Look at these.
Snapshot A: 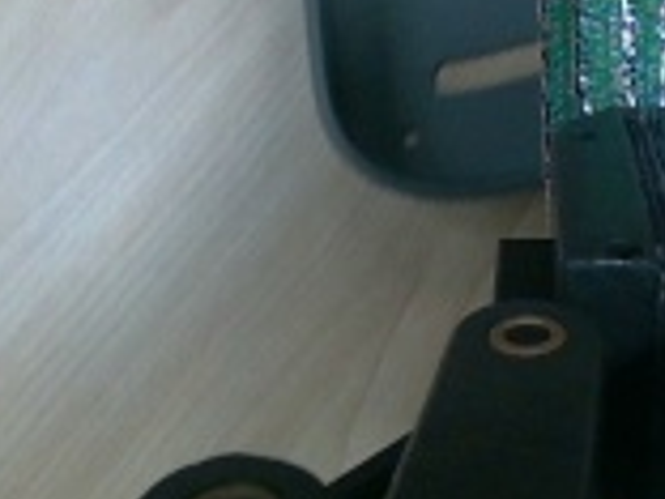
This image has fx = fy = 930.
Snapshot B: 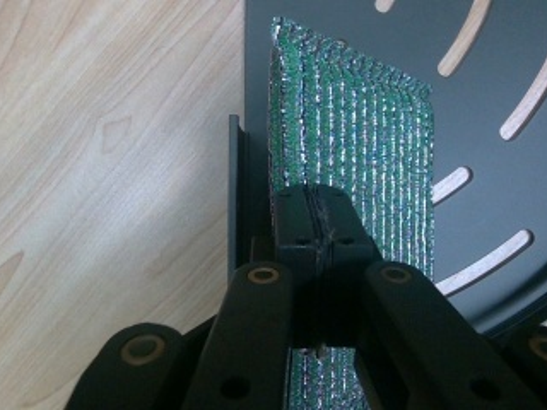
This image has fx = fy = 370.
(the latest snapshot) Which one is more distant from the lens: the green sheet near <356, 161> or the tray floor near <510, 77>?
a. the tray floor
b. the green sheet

a

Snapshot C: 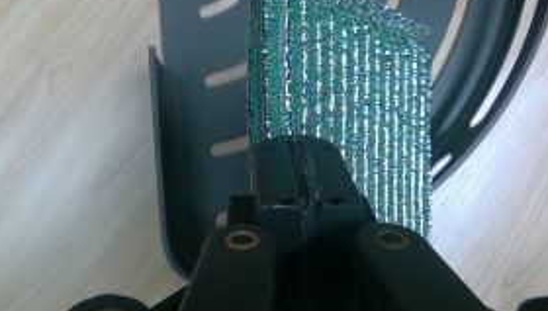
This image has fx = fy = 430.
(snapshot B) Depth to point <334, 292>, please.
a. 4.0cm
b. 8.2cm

b

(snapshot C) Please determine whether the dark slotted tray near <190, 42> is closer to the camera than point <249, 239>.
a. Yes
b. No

b

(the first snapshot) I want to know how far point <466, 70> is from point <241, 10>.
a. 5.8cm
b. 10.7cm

a

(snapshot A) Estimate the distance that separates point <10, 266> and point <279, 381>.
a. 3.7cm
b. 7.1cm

b

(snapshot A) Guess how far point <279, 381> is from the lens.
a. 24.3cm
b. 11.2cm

a

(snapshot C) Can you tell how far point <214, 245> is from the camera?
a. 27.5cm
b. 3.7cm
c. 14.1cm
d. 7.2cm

d

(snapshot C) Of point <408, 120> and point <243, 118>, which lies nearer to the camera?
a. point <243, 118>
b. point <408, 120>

b

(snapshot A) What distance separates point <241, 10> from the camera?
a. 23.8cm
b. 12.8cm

a

